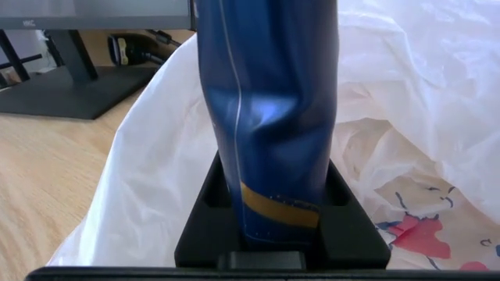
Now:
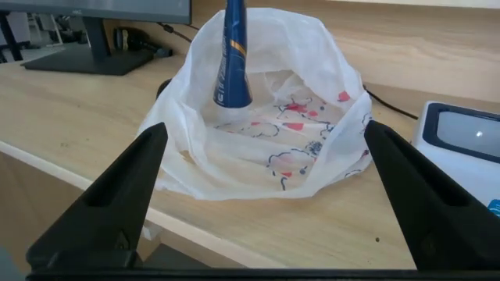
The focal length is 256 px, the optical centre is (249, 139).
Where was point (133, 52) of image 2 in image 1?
[131, 70]
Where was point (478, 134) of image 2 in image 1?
out of view
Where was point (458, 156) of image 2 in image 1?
out of view
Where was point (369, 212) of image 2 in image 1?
out of view
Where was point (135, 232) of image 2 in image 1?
on the gripper
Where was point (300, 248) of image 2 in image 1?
out of view
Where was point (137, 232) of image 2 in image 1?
on the gripper
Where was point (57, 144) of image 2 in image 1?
out of view
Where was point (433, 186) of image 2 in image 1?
on the gripper
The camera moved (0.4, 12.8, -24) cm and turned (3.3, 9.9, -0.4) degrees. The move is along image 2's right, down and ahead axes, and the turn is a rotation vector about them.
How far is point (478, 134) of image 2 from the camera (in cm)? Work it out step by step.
In image 1: out of view, so can't triangulate
Depth: about 24.4 cm
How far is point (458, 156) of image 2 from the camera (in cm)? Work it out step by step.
In image 1: out of view, so can't triangulate
Depth: about 21.4 cm
